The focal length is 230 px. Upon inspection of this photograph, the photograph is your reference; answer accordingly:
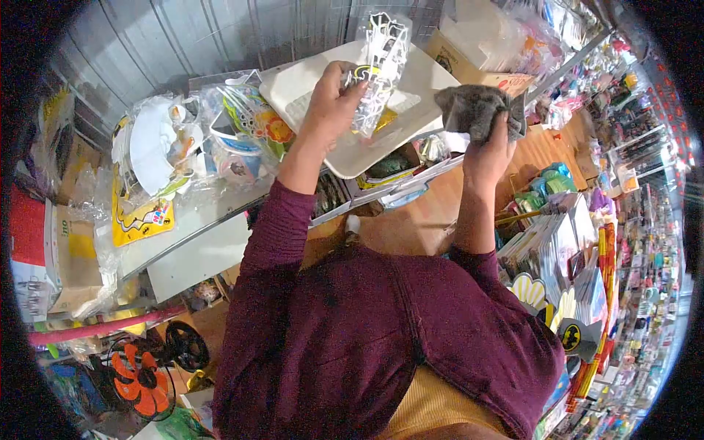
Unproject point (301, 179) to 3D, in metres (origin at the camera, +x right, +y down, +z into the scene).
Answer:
(-0.064, -0.053, 0.259)

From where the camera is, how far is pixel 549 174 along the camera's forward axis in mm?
1382

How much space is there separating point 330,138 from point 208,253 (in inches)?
30.26

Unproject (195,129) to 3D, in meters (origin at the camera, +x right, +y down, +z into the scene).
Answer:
(-0.245, -0.143, 0.258)

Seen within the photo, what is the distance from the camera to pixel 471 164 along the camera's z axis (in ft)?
0.915

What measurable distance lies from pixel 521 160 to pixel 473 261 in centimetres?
226.6

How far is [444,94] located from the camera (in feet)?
0.921

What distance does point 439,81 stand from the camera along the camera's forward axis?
16.31 inches

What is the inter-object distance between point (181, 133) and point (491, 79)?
23.34 inches

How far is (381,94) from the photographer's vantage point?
0.262 m

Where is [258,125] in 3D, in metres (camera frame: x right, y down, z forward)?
(-0.148, -0.151, 0.300)

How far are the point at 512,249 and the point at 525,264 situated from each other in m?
0.145

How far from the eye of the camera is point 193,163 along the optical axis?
0.271 m

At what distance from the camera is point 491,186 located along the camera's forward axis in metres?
0.269

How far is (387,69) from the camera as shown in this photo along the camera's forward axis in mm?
250

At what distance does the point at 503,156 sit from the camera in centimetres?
23.7
